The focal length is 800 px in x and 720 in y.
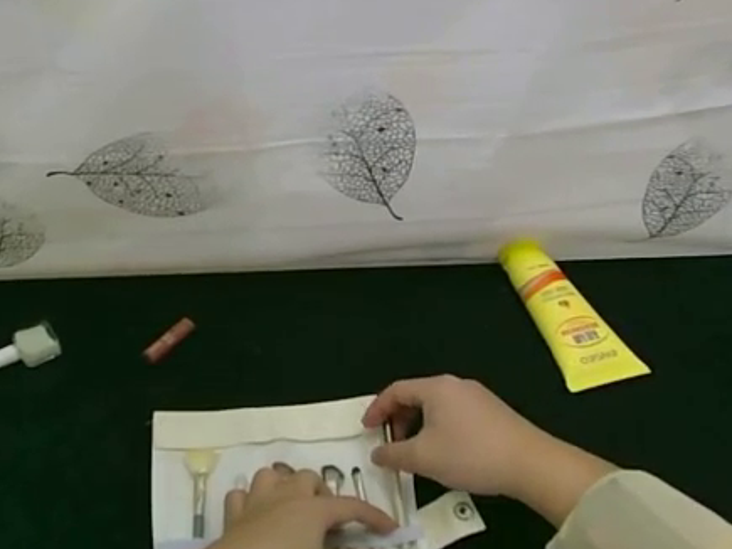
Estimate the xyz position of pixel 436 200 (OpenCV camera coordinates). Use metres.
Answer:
(0.056, -0.068, 0.687)

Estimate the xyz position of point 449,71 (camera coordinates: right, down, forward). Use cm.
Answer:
(6.1, -16.6, 60.2)

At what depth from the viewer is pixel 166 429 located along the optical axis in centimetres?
62.4

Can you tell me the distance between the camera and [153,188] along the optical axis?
0.649m

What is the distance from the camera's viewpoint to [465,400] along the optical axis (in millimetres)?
548

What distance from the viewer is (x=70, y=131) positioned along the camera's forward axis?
0.594 m

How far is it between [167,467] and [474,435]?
0.747ft

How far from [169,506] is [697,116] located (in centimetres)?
51.9

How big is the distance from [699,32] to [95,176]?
0.467m

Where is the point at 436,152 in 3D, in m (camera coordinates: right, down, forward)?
(0.055, -0.108, 0.656)

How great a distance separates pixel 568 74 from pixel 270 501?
1.303 ft

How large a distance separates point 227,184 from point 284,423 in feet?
0.710

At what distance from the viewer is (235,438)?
624 millimetres

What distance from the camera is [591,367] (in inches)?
26.71

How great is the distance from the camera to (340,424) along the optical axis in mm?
637

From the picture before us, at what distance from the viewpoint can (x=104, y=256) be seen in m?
0.702

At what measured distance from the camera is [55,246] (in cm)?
68.6
